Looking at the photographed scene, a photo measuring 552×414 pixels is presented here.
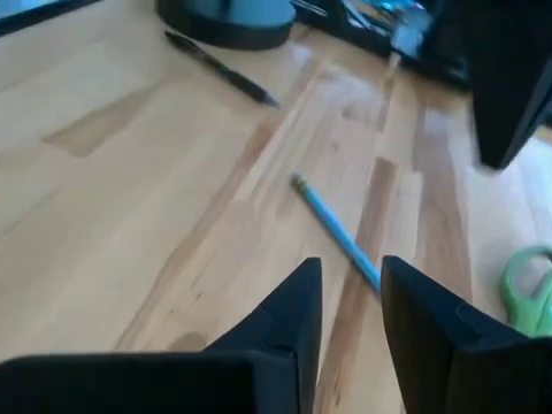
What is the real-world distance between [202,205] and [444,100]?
34.4 centimetres

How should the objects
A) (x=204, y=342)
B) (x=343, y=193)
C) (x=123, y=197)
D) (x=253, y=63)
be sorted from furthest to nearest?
(x=253, y=63)
(x=343, y=193)
(x=123, y=197)
(x=204, y=342)

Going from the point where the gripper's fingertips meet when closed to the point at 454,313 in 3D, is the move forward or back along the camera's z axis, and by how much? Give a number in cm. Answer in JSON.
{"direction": "back", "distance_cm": 4.1}

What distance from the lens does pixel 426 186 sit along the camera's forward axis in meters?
0.313

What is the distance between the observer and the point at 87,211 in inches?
8.79

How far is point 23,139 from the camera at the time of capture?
0.250 meters

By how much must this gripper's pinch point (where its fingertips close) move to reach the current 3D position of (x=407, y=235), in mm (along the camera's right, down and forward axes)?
(75, 2, 159)

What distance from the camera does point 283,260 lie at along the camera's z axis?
9.02 inches

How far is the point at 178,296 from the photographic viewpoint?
0.200 metres

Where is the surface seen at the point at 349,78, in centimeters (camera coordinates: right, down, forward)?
(8.3, -14.5, 41.9)

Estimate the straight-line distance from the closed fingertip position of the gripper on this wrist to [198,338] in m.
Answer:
0.108

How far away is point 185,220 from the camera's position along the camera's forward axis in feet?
0.768

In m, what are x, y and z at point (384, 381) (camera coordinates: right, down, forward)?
(0.057, 0.091, 0.189)

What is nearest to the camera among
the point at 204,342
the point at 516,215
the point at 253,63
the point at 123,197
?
the point at 204,342

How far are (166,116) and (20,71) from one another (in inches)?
4.28

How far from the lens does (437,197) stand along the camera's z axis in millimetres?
306

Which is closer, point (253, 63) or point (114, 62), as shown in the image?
point (114, 62)

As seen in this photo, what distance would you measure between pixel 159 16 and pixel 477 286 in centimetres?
40.1

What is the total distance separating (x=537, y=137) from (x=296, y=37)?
0.327 meters

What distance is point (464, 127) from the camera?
1.331ft

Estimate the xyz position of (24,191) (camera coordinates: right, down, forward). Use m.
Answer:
(-0.140, -0.009, 0.223)

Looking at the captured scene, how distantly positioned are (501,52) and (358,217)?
0.144 m

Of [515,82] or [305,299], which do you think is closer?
[305,299]

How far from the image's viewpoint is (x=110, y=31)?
14.36 inches

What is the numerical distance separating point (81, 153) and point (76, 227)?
61 mm

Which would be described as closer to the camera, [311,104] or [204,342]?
[204,342]

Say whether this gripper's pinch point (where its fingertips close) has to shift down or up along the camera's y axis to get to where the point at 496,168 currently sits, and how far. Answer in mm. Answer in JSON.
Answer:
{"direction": "up", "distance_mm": 38}
